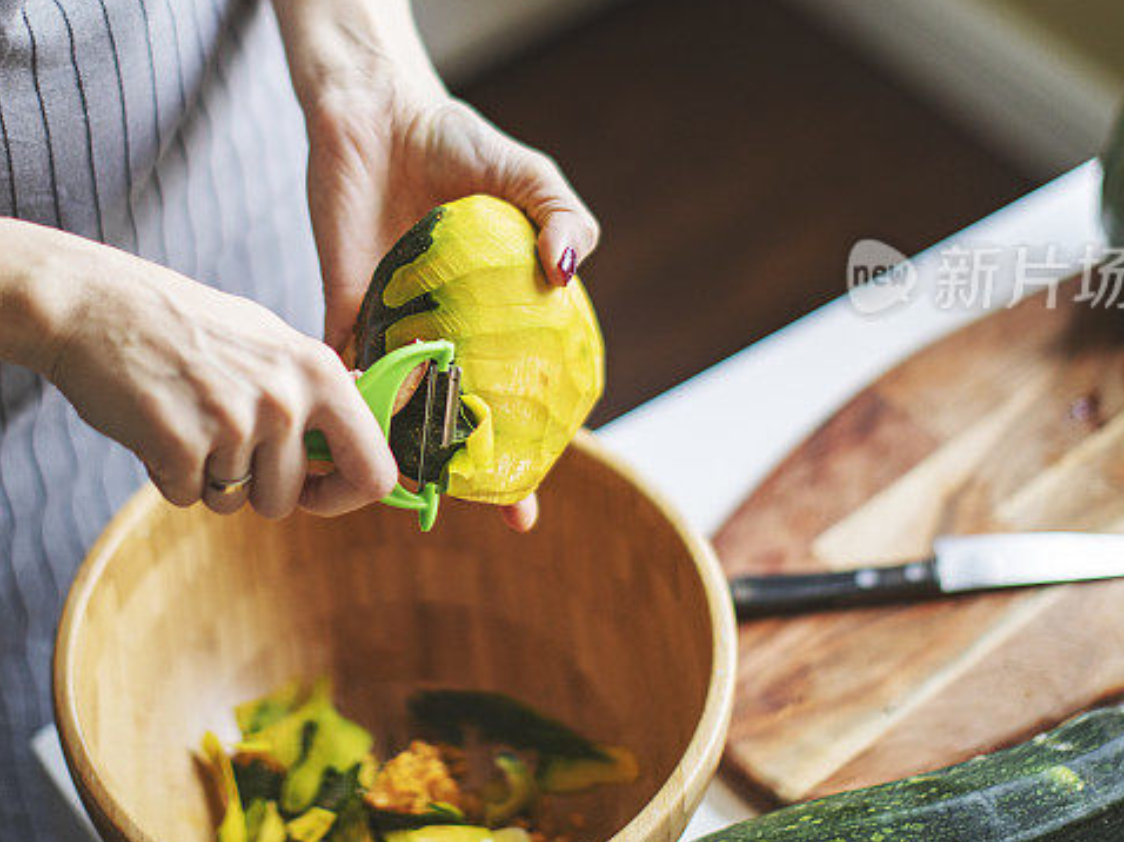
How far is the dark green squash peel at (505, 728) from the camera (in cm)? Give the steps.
Opposite edges: (408, 716), (597, 744)
Real size ≈ 11.7 cm
Size in pixels = √((597 − 408)² + (744 − 716)²) = 191 px
Focal length ≈ 1660 px
Depth = focal length × real size ÷ size in pixels = 1660 × 11.7 ÷ 191 = 101.7 cm
